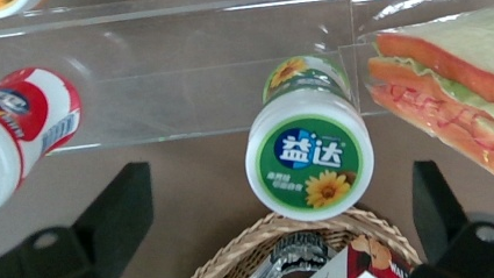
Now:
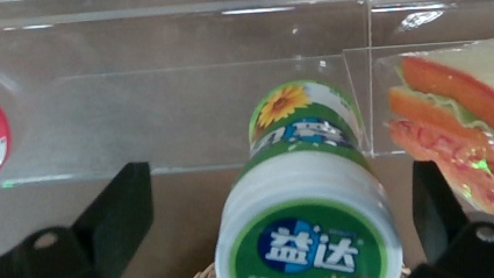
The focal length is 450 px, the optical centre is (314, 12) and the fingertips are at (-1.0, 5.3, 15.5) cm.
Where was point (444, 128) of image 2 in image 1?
[407, 80]
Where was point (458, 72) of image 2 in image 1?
[413, 37]
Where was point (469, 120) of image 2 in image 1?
[421, 70]
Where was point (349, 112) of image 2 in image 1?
[338, 76]
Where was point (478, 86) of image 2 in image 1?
[426, 45]
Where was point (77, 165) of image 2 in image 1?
[131, 131]
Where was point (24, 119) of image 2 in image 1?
[92, 95]
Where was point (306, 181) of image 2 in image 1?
[304, 104]
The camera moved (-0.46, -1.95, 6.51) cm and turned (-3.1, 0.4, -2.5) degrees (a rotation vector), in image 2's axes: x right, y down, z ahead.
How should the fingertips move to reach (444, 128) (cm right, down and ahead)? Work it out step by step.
Same point in image 1: (407, 80)
Lens distortion: small
Corrected for the turn = (407, 80) rotated by (3.1, -0.4, 2.5) degrees = (401, 59)
Parallax in y = 59 - 128 = -69 px
Pixels from centre = 59 - 12 = 47 px
Depth = (focal length * move down - pixels from centre * move ahead) / parallax = (450 * (-1.95) - 47 * 6.51) / (-69) = (-877.5 - 305.97) / (-69) = -1183.47 / (-69) = 17.2 cm
Right of the camera = (x - centre x) * depth / focal length = (444 - 314) * 17.2 / 450 = 5.0 cm
Down from the camera = (y - centre y) * depth / focal length = (128 - 12) * 17.2 / 450 = 4.4 cm
Offset = (right, down, depth) - fingertips = (5.0, 4.4, 17.2) - (-1.0, 5.3, 15.5) = (6.0, -0.9, 1.7) cm
Is that point where the fingertips would close? no
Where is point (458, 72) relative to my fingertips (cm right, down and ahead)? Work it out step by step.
Same point in image 1: (413, 37)
Lens distortion: small
Corrected for the turn = (413, 37) rotated by (3.1, -0.4, 2.5) degrees = (409, 17)
Parallax in y = 17 - 72 = -55 px
Pixels from centre = 17 - 12 = 5 px
Depth = (focal length * move down - pixels from centre * move ahead) / parallax = (450 * (-1.95) - 5 * 6.51) / (-55) = (-877.5 - 32.55) / (-55) = -910.05 / (-55) = 16.5 cm
Right of the camera = (x - centre x) * depth / focal length = (458 - 314) * 16.5 / 450 = 5.3 cm
Down from the camera = (y - centre y) * depth / focal length = (72 - 12) * 16.5 / 450 = 2.2 cm
Offset = (right, down, depth) - fingertips = (5.3, 2.2, 16.5) - (-1.0, 5.3, 15.5) = (6.3, -3.1, 1.0) cm
Is that point where the fingertips would close? no
